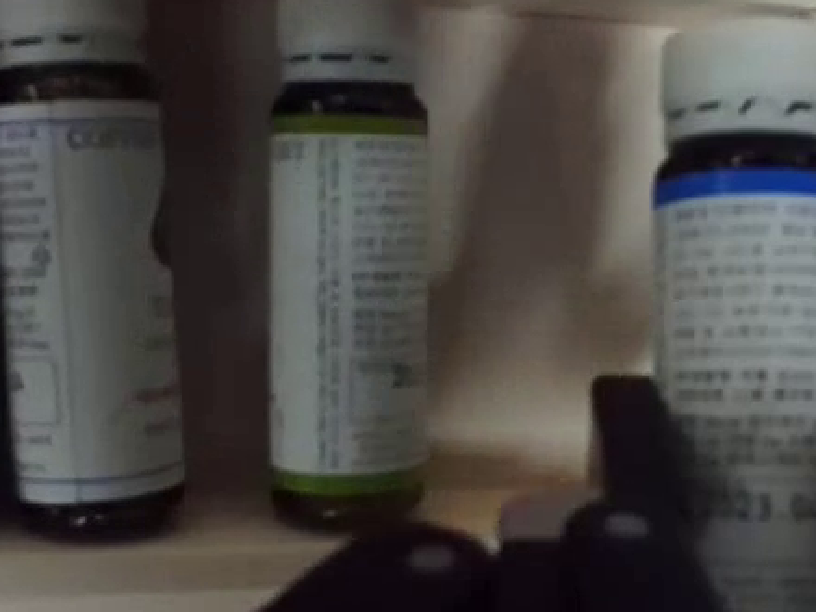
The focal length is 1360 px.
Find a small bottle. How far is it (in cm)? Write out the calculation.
Pixel: (347, 117)
Endpoints: (271, 255), (425, 255)
Apparent size = 425 − 271 = 154 px
Actual size ≈ 2.2 cm
Distance from the camera = focal length × actual size ÷ apparent size = 1360 × 2.2 ÷ 154 = 19.4 cm
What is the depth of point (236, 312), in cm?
21.4
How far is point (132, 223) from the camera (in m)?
0.188
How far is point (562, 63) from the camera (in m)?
0.226
